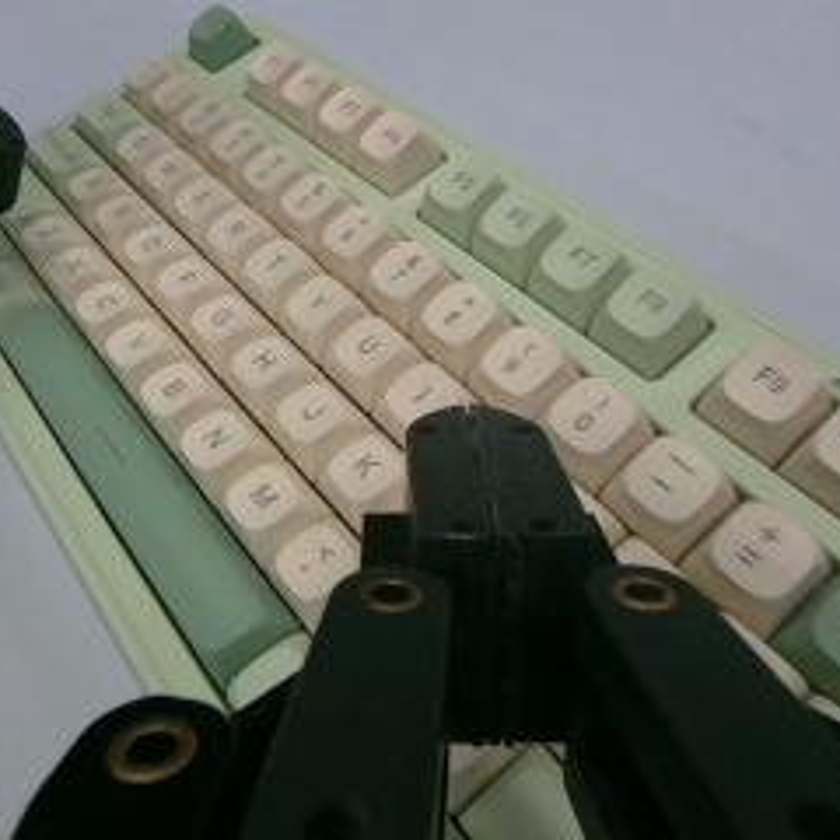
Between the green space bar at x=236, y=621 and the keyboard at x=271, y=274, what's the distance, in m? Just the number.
0.086
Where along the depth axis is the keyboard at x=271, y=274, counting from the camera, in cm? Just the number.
18.6
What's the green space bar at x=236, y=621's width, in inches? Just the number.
0.7
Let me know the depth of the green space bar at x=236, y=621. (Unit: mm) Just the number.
139
